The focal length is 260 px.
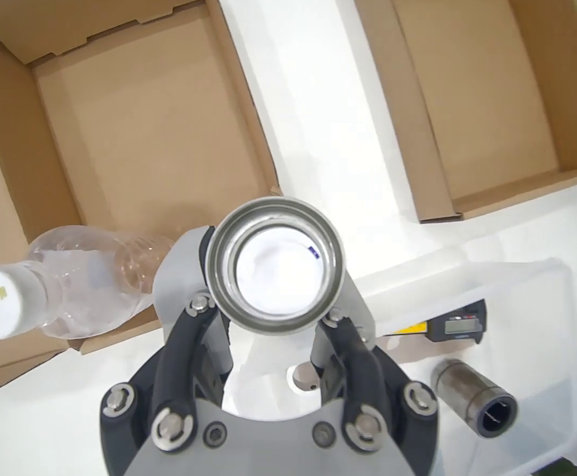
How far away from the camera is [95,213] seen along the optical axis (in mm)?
260

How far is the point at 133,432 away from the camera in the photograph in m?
0.060

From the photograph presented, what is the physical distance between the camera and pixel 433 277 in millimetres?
296

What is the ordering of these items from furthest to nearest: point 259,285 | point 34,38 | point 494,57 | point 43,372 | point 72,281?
point 494,57
point 43,372
point 34,38
point 72,281
point 259,285

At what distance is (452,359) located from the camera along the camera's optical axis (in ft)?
0.980

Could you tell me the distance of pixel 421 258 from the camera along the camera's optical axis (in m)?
0.296

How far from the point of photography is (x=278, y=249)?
9.4 centimetres

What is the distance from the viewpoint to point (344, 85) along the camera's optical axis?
287mm

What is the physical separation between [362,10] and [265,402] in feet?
1.452

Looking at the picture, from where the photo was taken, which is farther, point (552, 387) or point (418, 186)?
point (552, 387)

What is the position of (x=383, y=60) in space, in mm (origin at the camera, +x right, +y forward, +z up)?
(97, 269, 181)

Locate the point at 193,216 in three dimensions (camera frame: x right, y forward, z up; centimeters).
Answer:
(-10.1, 27.0, 2.3)

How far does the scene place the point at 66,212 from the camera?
0.795 feet

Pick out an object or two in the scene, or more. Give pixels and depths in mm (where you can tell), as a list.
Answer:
- clear bottle (69, 284)
- cylinder (473, 396): 240 mm

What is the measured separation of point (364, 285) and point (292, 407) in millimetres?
165

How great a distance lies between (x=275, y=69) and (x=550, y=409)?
0.516 meters

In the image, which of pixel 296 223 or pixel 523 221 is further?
pixel 523 221

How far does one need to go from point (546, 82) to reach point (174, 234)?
18.42 inches
